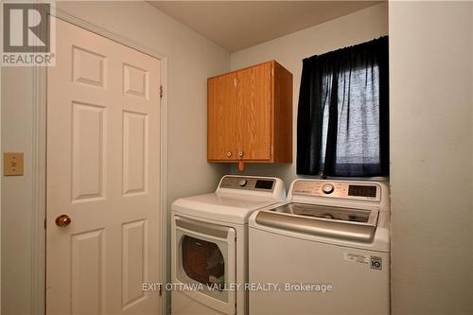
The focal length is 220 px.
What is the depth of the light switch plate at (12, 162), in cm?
109.0
